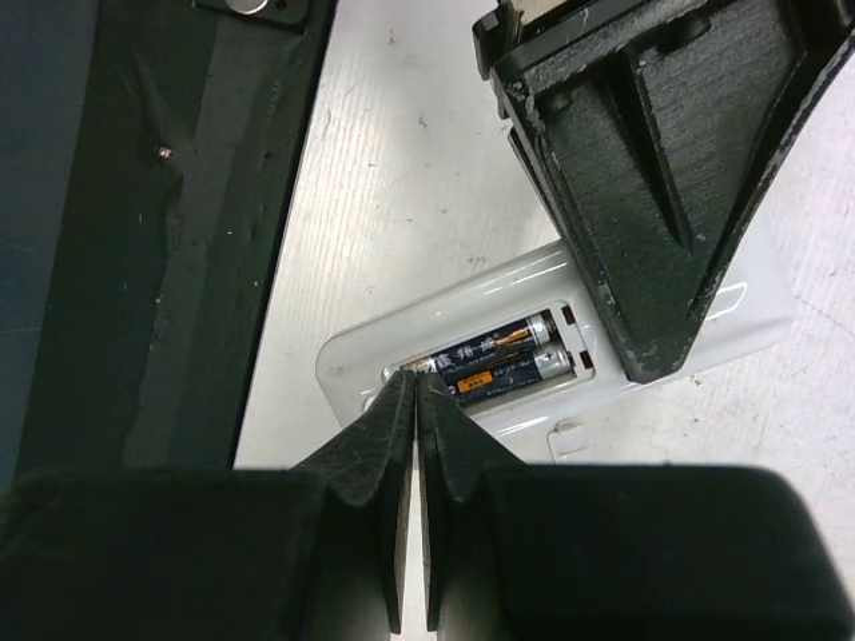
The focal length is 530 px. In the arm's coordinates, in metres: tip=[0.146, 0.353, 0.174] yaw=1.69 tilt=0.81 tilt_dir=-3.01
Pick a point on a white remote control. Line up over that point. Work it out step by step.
White remote control: pixel (402, 341)
Where the gripper would land: (422, 332)
Error right in the picture ≈ -0.002 m
Error up in the picture ≈ 0.013 m
Picture right, in the arm's axes = (cos(yaw), sin(yaw)) = (cos(1.69), sin(1.69)) = (-0.119, 0.993)
Picture up, in the arm's axes = (-sin(yaw), cos(yaw)) = (-0.993, -0.119)
Move = error right × picture right + error up × picture up = -0.002 × (-0.119, 0.993) + 0.013 × (-0.993, -0.119) = (-0.013, -0.004) m
Goal = tip + move = (0.146, 0.353) + (-0.013, -0.004) = (0.133, 0.349) m
Distance to move = √((-0.013)² + (-0.004)²) = 0.014 m
Lined up before the move (within 0.02 m)? 0.014 < 0.02, so yes
